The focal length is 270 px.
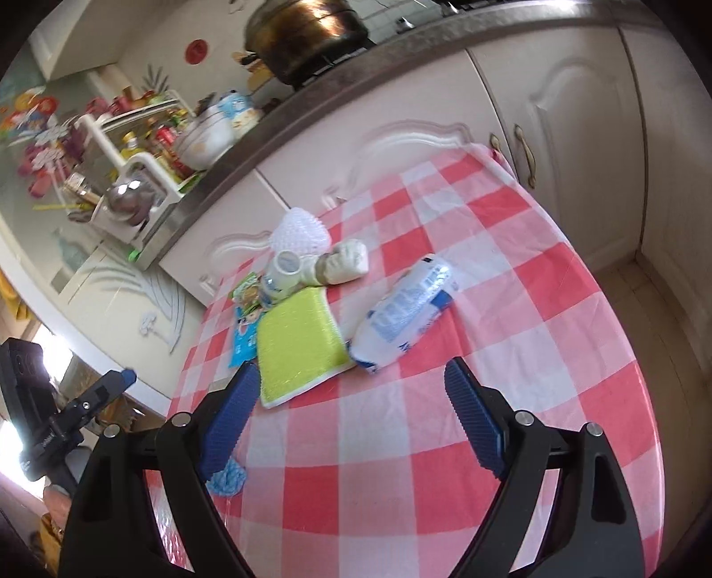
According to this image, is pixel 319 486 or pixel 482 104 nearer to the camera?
pixel 319 486

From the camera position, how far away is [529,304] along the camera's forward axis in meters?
0.16

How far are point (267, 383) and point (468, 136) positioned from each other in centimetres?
44.8

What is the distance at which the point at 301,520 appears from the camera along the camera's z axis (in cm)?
14.5

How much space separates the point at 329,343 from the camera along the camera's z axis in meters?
0.23

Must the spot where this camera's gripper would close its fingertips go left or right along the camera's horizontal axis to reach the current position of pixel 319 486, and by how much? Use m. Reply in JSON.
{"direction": "left", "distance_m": 0.025}

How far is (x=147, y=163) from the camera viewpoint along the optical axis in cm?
38.5

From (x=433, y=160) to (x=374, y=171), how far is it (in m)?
0.10

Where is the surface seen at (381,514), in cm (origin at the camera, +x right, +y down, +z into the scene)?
(1.8, 13.9, 12.6)

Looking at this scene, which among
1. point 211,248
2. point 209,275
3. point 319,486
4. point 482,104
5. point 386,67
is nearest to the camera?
point 319,486

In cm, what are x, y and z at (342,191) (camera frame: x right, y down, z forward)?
(-1.7, -17.1, 45.3)

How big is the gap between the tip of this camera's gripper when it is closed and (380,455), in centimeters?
8.0

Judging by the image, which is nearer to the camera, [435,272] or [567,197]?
[435,272]

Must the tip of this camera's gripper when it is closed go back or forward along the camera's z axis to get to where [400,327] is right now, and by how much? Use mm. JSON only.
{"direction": "forward", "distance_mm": 47}

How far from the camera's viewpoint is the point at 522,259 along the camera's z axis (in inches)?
7.28

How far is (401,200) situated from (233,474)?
14.66 inches

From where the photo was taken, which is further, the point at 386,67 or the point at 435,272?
the point at 386,67

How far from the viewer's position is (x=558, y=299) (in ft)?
0.48

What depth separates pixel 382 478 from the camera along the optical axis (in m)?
0.14

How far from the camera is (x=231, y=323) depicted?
41.2cm

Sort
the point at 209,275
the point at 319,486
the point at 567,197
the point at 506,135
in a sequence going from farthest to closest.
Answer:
the point at 209,275, the point at 567,197, the point at 506,135, the point at 319,486

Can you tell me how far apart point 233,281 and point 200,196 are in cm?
18.9

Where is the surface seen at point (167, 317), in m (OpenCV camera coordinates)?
(-0.517, 0.076, 0.633)

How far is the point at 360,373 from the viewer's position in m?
0.21

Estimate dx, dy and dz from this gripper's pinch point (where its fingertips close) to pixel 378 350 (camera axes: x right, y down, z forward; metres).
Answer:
(0.016, 0.003, 0.047)

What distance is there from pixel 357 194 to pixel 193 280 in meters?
0.47

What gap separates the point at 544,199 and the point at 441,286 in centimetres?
43.7
